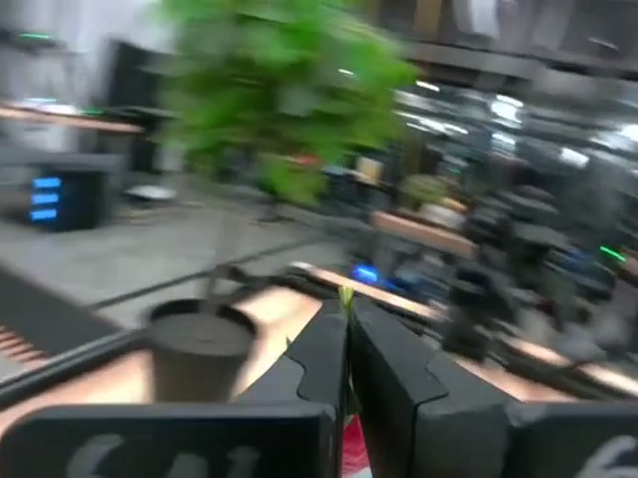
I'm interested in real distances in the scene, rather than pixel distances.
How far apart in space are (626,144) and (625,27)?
0.902 metres

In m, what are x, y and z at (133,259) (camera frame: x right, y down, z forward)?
(-1.271, 0.141, 2.900)

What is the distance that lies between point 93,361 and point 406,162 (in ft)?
11.919

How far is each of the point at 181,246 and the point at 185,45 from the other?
10.694ft

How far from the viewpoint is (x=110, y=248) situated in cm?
298.8

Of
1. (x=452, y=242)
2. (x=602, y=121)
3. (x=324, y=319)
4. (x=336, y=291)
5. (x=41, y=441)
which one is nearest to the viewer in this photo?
(x=41, y=441)

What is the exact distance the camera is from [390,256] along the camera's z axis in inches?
86.42

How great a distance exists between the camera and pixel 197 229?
13.020 ft

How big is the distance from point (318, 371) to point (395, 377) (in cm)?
1.2

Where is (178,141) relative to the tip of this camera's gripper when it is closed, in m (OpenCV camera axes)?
(-0.117, -0.097, 0.226)

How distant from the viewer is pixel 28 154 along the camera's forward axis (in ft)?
9.842

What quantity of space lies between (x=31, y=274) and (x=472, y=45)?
377.1 cm

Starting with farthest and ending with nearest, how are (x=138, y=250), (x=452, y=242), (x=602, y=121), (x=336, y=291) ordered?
(x=602, y=121) → (x=138, y=250) → (x=452, y=242) → (x=336, y=291)

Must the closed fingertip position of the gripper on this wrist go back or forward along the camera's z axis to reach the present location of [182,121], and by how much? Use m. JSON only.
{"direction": "forward", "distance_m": 0.205}

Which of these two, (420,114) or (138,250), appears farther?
(420,114)

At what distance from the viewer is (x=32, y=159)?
9.659 feet

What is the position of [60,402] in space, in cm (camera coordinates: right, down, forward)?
(-25.2, 16.0, 40.6)

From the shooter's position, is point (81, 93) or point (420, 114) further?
point (420, 114)

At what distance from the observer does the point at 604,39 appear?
3.478 metres

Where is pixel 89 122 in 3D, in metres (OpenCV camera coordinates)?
(-1.654, -0.839, 3.039)

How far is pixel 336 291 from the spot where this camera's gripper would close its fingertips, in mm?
780

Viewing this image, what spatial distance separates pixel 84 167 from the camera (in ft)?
9.991

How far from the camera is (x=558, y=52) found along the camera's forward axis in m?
3.595

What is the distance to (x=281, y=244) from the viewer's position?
150.96 inches

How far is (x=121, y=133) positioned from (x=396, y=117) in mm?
3557

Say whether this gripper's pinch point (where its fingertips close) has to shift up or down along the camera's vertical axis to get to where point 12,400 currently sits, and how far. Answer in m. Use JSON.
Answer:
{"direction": "down", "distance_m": 0.131}

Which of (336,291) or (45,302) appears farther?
(45,302)
